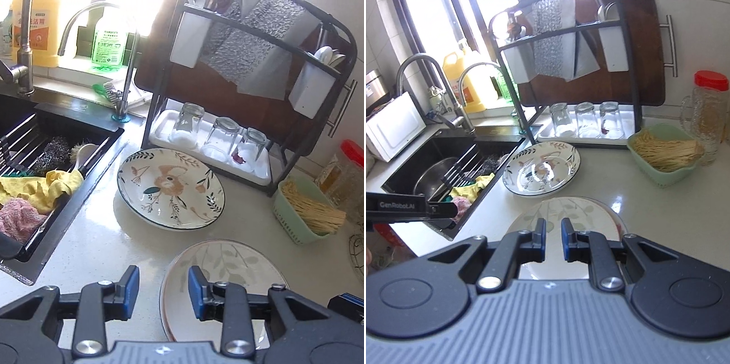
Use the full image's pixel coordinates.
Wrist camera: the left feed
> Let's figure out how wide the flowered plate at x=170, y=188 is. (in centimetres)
18.4cm
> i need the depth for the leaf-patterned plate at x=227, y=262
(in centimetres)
35.5cm
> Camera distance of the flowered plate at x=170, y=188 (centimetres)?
44.4cm
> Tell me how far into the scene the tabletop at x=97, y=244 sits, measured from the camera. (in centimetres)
35.2cm
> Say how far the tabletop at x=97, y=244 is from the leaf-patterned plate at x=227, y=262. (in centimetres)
18.7cm
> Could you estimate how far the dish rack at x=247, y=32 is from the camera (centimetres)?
29.8cm
